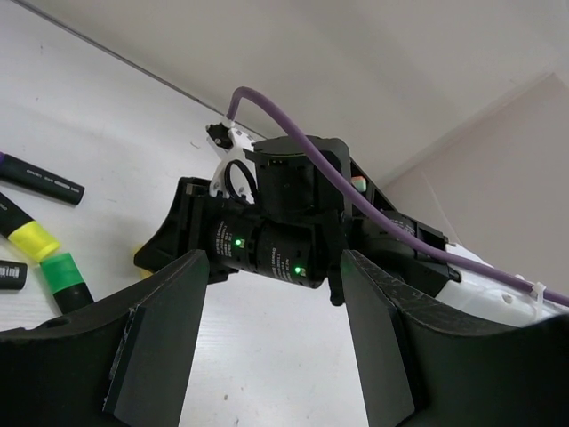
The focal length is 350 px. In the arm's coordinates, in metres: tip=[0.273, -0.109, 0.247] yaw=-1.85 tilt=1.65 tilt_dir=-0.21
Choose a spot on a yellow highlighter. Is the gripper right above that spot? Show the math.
Yellow highlighter: pixel (24, 231)
Going straight down, the gripper lands at: (77, 398)
Gap right in the image ≈ -0.096 m
Gap up in the image ≈ 0.110 m
Image right, in the arm's axes = (cos(yaw), sin(yaw)) = (cos(-1.85), sin(-1.85)) = (-0.276, -0.961)
Image up, in the arm's axes = (-sin(yaw), cos(yaw)) = (0.961, -0.276)
Move = gap right · image right + gap up · image up = -0.096 · (-0.276, -0.961) + 0.110 · (0.961, -0.276) = (0.132, 0.062) m
Goal = tip + move = (0.273, -0.109) + (0.132, 0.062) = (0.405, -0.047) m
Length of the move = √(0.132² + 0.062²) = 0.146 m
Lined up (within 0.02 m)? 0.146 ≥ 0.02, so no
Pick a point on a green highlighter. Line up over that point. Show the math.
Green highlighter: pixel (69, 291)
Going straight down, the gripper lands at: (77, 398)
Gap right in the image ≈ -0.043 m
Gap up in the image ≈ 0.073 m
Image right, in the arm's axes = (cos(yaw), sin(yaw)) = (cos(-1.85), sin(-1.85)) = (-0.276, -0.961)
Image up, in the arm's axes = (-sin(yaw), cos(yaw)) = (0.961, -0.276)
Move = gap right · image right + gap up · image up = -0.043 · (-0.276, -0.961) + 0.073 · (0.961, -0.276) = (0.082, 0.021) m
Goal = tip + move = (0.273, -0.109) + (0.082, 0.021) = (0.355, -0.088) m
Length of the move = √(0.082² + 0.021²) = 0.085 m
Lined up to begin with (within 0.02 m)? 0.085 ≥ 0.02, so no
